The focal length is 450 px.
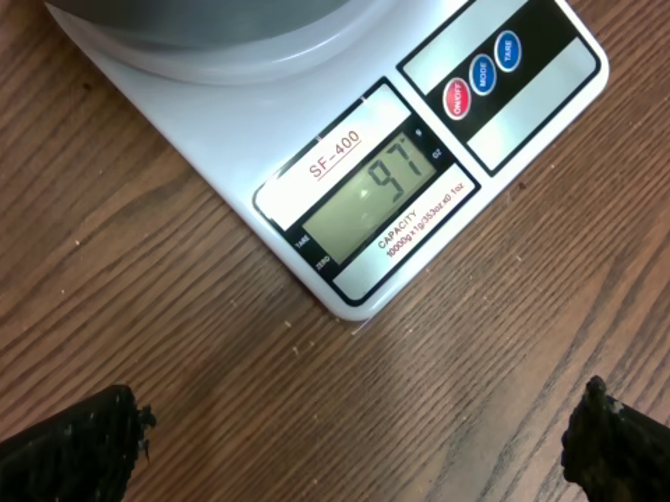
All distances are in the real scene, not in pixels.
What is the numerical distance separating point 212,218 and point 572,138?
155mm

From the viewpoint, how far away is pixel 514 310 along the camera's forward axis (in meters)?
0.182

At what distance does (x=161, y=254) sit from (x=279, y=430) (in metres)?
0.082

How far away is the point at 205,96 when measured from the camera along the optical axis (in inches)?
6.47

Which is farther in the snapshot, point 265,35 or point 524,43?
point 524,43

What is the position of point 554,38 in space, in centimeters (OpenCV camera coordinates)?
(8.7, -8.4, 17.3)

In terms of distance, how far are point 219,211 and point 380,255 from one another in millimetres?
67

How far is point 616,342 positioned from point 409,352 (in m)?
0.088

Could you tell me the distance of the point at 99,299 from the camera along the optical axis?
0.588 ft

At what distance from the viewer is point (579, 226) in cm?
18.5

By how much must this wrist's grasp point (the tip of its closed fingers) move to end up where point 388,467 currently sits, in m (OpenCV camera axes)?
(0.016, 0.051, 0.081)

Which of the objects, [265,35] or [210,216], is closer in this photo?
[265,35]

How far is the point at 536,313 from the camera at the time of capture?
18.2 cm

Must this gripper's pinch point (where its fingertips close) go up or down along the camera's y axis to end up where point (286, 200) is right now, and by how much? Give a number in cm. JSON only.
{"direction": "up", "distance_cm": 5.2}

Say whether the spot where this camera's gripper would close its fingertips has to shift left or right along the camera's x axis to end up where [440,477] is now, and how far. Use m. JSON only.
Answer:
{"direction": "right", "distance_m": 0.037}

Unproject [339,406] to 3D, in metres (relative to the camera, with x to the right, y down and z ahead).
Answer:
(0.002, 0.061, 0.177)

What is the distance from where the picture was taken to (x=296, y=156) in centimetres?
16.4

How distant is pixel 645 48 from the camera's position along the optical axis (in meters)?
0.192

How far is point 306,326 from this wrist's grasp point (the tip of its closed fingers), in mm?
86

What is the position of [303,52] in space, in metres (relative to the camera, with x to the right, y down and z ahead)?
(-0.011, -0.069, 0.158)

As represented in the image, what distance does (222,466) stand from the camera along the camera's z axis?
0.175m

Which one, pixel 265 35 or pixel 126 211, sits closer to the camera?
pixel 265 35

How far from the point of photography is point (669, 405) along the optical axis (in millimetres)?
180

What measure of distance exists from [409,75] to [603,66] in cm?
8.1

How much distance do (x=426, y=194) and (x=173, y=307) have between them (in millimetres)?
106
